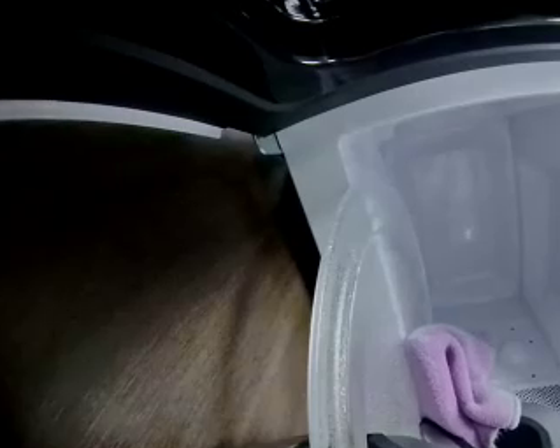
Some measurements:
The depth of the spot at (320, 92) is 4.0 inches.
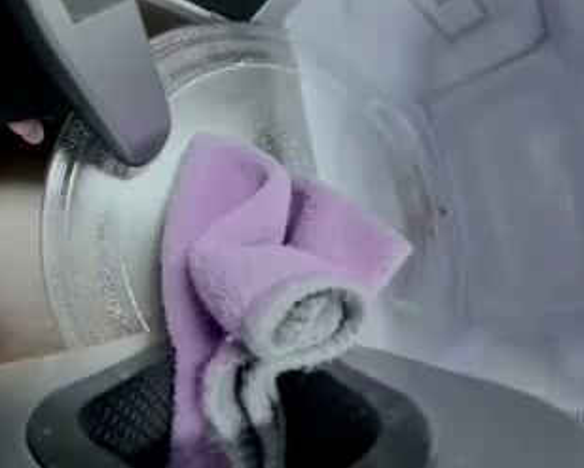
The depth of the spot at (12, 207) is 3.9 inches.
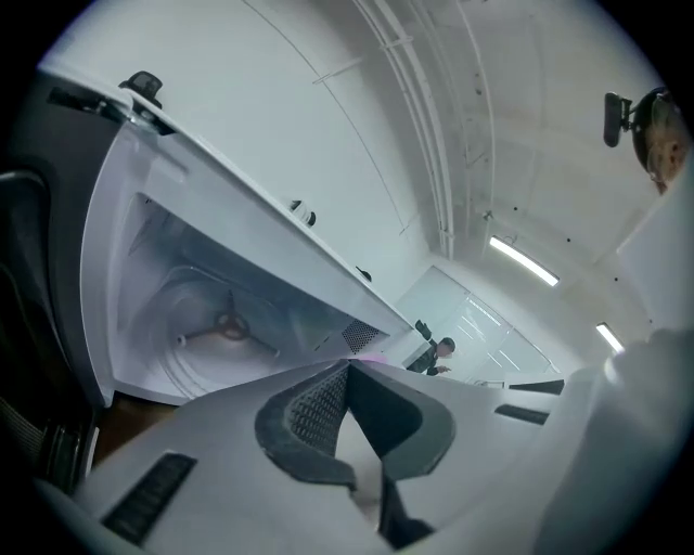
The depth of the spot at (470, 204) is 99.4 inches.
